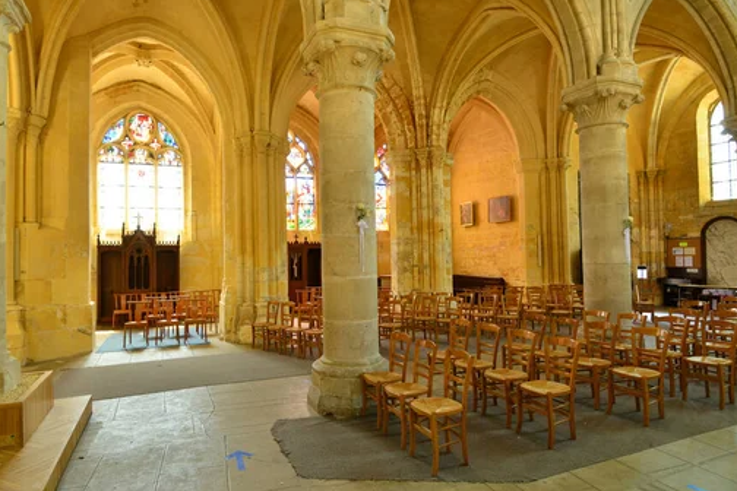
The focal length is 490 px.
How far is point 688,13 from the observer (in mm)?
10692

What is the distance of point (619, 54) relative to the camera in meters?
8.19

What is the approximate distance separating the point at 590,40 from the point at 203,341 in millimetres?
9183

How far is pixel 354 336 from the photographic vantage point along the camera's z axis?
5.34 m

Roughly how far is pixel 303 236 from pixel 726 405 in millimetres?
15042

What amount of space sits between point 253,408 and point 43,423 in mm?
2064

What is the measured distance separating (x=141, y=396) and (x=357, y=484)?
371cm

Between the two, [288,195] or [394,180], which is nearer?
[394,180]

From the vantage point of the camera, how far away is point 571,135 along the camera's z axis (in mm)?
16014

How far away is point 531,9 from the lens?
9609 millimetres

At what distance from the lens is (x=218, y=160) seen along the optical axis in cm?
1681

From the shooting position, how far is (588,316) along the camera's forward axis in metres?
7.72

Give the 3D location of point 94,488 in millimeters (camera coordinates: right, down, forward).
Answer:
(-2043, 1813, 3523)

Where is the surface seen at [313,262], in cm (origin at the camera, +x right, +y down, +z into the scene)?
(-210, 64, 1838)

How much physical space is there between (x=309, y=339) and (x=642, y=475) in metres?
6.31

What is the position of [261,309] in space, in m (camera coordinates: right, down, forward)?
(-2.39, 1.41, 10.68)

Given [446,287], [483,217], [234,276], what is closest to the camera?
[234,276]

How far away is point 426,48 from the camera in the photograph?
508 inches

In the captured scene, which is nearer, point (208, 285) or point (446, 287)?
point (446, 287)

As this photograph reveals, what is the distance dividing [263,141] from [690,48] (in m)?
9.80

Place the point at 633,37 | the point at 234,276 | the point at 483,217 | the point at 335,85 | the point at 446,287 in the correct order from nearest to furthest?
the point at 335,85
the point at 633,37
the point at 234,276
the point at 446,287
the point at 483,217

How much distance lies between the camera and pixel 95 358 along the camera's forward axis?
28.5 feet

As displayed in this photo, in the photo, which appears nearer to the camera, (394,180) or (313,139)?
(394,180)
